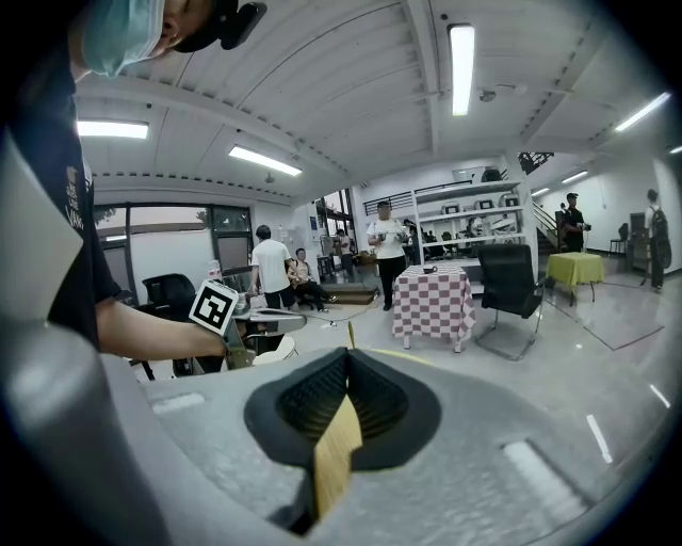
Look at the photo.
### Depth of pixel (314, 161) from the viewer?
Approximately 100.5in

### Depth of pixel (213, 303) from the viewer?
Approximately 7.8in

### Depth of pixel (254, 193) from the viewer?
Approximately 135.2in

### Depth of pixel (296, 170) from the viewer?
Approximately 92.8in

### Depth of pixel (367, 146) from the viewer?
Approximately 102.1in

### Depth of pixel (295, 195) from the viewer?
Approximately 173.7in

